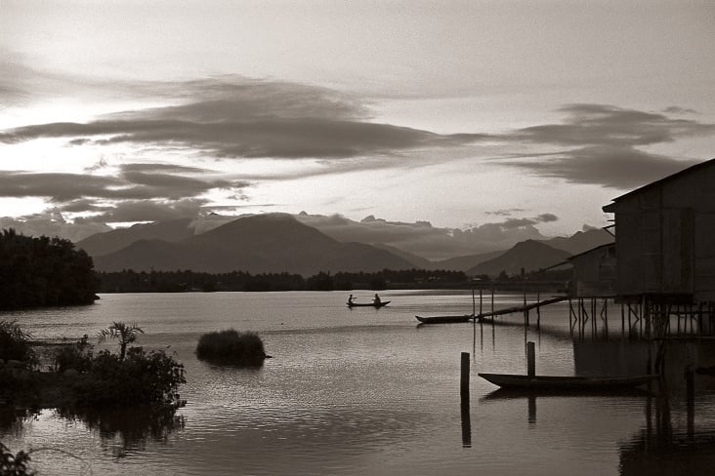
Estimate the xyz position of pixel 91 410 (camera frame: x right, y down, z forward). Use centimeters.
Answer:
(-927, 601, 3117)

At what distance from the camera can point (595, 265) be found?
232 feet

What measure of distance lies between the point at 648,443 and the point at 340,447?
8740 millimetres

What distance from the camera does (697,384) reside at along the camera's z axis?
120 ft

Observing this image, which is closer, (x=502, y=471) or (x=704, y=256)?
(x=502, y=471)

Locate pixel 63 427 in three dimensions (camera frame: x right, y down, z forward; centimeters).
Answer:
(-934, 603, 2839)

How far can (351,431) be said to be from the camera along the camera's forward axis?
90.1ft

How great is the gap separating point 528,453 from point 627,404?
910 cm

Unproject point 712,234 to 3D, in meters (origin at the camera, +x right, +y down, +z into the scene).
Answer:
(15.13, -0.15, 38.12)

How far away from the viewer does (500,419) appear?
29.5 m

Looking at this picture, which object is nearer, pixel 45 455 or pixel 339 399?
pixel 45 455

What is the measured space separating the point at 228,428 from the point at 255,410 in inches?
162

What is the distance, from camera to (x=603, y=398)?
33562 millimetres

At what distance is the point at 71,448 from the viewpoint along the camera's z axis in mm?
25344

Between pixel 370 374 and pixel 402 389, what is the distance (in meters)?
6.69

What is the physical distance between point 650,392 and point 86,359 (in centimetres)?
2278

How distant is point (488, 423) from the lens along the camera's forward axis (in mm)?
28734

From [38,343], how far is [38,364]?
2049cm

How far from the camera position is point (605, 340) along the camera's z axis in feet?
211

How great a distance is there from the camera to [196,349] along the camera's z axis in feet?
182

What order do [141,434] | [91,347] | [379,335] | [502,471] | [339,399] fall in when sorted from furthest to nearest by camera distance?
1. [379,335]
2. [91,347]
3. [339,399]
4. [141,434]
5. [502,471]

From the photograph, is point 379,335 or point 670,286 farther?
point 379,335

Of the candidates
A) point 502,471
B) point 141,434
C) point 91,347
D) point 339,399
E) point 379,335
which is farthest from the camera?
point 379,335
